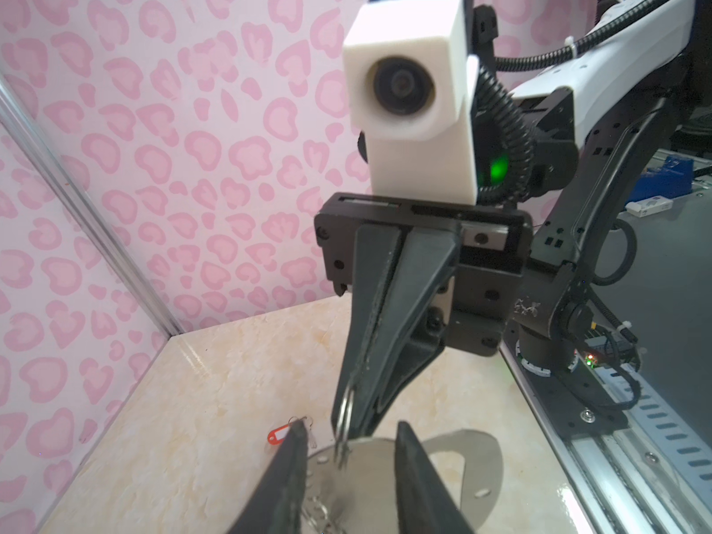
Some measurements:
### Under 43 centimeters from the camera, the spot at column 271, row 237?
no

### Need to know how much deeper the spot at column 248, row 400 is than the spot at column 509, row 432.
about 14.8 centimeters

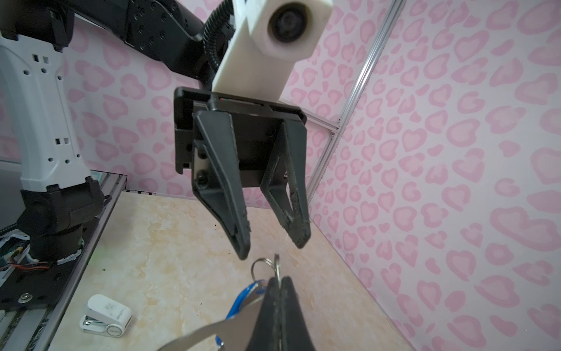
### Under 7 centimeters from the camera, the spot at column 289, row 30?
no

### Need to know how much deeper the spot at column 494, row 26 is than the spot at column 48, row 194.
about 22.5 centimeters

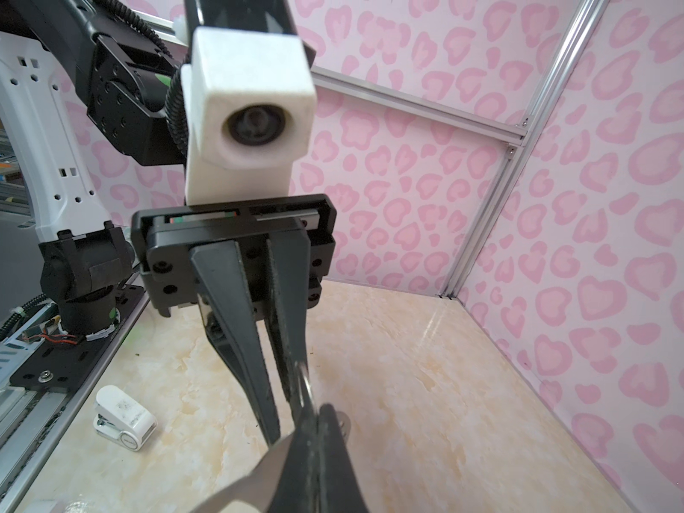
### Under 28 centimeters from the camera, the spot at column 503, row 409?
no

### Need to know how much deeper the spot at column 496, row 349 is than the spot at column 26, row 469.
about 41.4 centimeters

